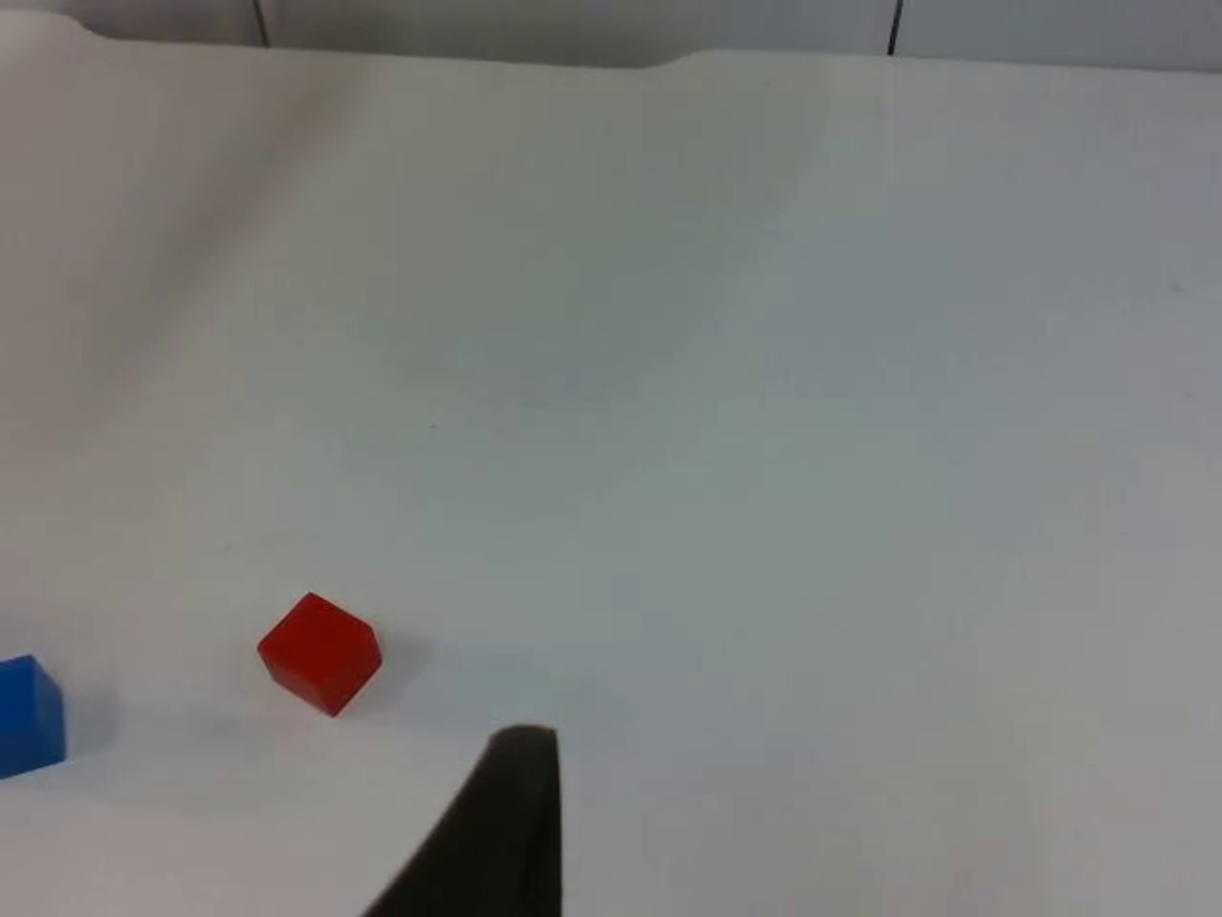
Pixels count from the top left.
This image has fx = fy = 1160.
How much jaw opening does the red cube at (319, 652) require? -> About 3.9 cm, judging by the image.
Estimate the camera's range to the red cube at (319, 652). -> 41.4 cm, roughly.
